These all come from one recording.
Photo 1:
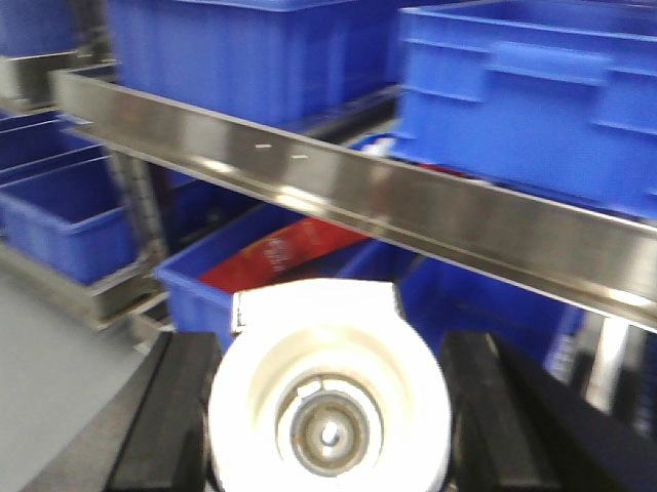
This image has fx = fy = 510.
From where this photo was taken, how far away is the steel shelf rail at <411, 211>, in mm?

562 millimetres

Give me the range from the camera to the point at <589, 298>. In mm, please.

507 millimetres

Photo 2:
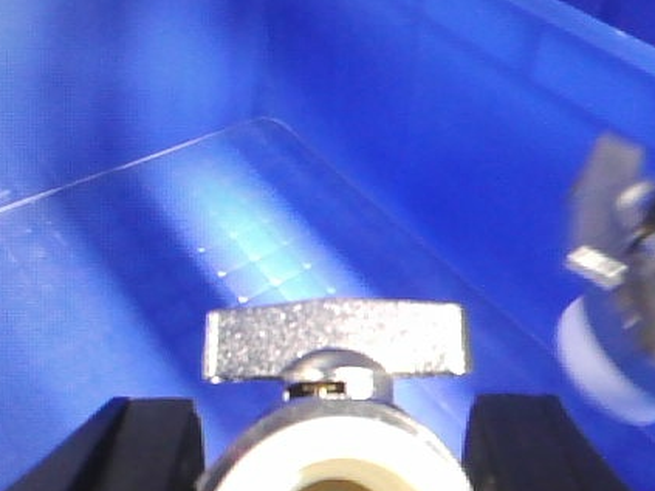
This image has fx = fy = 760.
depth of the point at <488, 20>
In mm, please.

324 millimetres

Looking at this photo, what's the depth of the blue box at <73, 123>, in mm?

410 millimetres

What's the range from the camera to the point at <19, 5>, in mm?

352 millimetres

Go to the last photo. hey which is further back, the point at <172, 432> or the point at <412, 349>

the point at <412, 349>

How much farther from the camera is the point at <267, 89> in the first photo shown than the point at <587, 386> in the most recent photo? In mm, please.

441 millimetres

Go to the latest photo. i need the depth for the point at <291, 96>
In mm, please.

469 millimetres

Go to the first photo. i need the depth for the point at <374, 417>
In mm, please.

105 millimetres

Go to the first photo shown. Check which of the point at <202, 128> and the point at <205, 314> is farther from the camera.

the point at <205, 314>

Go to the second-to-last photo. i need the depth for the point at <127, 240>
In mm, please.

1384 millimetres

